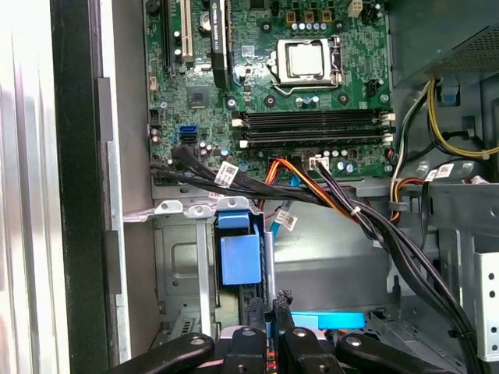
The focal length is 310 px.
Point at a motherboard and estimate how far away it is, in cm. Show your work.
Location: (259, 81)
Edges: (149, 89), (389, 89)
Size in the image = 389 − 149 = 240 px
Actual size ≈ 24.3 cm
Distance = focal length × actual size ÷ size in the image = 310 × 24.3 ÷ 240 = 31.4 cm
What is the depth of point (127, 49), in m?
0.244
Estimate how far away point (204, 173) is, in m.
0.244
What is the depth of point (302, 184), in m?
0.271
